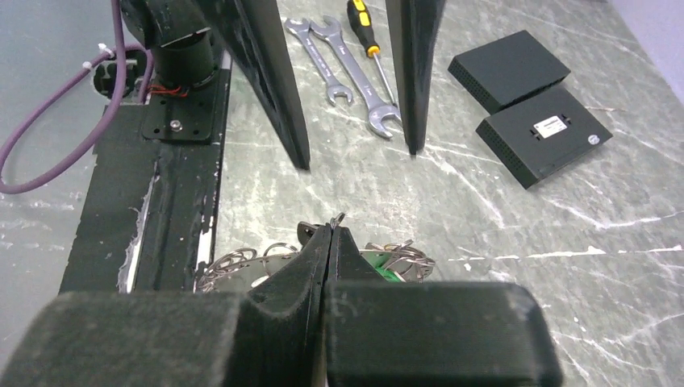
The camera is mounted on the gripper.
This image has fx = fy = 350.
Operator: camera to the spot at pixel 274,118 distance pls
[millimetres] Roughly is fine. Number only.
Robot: 116
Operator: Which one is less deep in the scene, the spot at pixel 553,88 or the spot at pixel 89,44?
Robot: spot at pixel 89,44
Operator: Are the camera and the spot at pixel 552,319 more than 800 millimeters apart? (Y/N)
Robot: N
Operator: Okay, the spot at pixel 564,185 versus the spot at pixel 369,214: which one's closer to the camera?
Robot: spot at pixel 369,214
